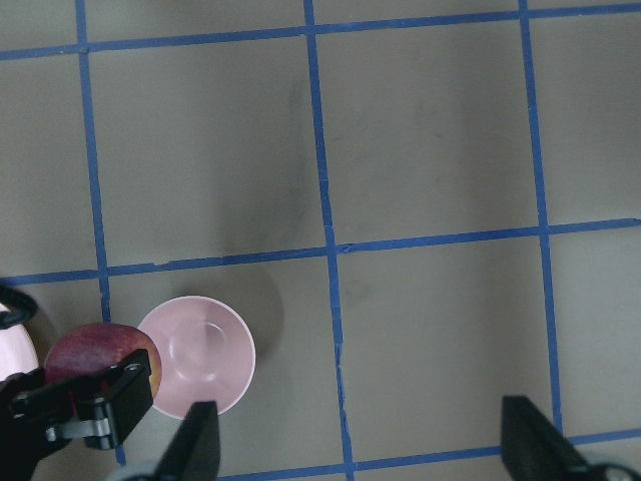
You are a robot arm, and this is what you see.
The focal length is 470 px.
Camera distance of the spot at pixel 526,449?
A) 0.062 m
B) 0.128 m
B)

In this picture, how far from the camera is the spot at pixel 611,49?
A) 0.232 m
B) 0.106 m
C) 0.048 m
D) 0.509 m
D)

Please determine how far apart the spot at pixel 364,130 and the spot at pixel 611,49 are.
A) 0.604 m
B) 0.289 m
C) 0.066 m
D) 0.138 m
B)

